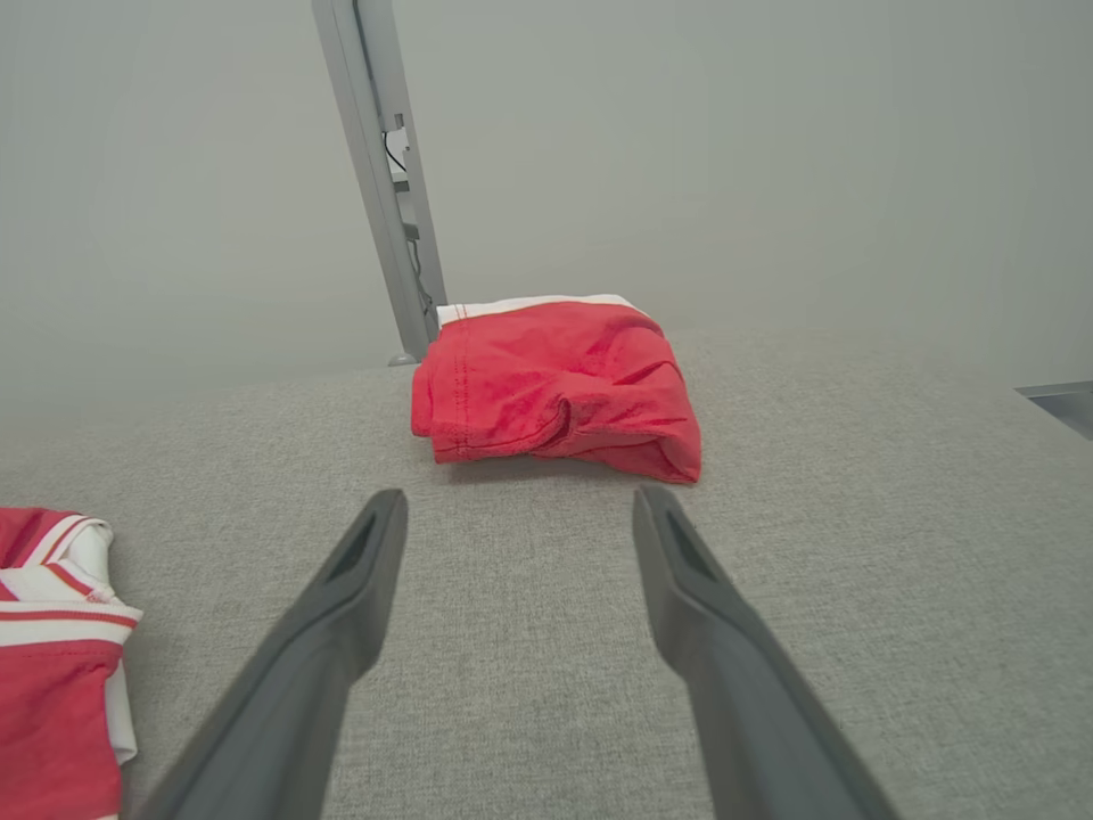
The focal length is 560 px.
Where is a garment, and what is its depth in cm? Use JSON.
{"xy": [550, 379], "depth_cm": 26.9}
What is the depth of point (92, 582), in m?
0.205
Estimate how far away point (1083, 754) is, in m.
0.157
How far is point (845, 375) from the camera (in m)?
0.344
